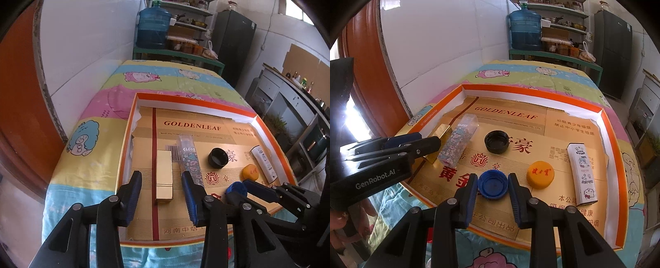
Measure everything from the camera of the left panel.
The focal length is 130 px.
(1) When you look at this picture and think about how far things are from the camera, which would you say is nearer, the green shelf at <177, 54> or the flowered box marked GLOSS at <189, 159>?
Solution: The flowered box marked GLOSS.
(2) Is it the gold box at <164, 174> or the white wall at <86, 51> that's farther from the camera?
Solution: The white wall.
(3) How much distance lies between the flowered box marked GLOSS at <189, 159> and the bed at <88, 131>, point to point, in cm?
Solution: Approximately 16 centimeters.
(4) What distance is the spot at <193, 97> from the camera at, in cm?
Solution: Approximately 31 centimeters.
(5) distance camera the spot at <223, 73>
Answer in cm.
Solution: Approximately 181 centimeters.
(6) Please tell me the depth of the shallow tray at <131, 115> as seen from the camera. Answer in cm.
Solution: Approximately 18 centimeters.
